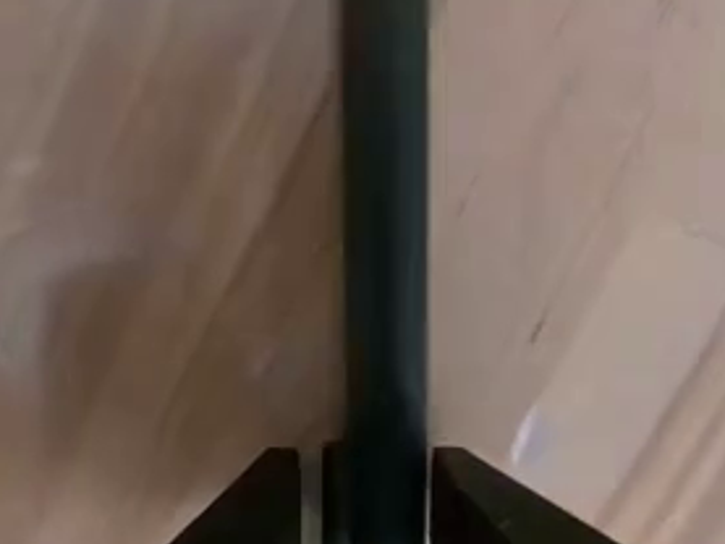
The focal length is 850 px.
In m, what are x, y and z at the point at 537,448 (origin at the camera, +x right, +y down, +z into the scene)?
(0.023, 0.024, 0.114)

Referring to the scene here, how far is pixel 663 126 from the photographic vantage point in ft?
0.368

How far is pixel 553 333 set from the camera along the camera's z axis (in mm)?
112

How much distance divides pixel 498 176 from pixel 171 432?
0.052m

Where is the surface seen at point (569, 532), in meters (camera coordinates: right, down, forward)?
(0.019, 0.024, 0.078)

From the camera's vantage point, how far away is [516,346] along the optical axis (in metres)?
0.112

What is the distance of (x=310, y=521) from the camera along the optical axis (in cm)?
10.8

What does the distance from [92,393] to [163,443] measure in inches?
0.42

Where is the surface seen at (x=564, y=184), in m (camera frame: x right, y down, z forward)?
(0.025, -0.011, 0.110)

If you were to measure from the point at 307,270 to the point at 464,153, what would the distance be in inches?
0.95

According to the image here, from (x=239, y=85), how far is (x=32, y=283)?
3.4 centimetres

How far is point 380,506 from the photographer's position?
106mm

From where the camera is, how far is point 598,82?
0.360 ft

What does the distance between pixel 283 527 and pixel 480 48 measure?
0.062 meters

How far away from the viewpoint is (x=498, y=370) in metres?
0.111

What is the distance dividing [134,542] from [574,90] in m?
0.079

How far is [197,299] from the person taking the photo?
10.2cm

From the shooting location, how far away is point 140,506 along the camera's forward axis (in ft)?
0.340
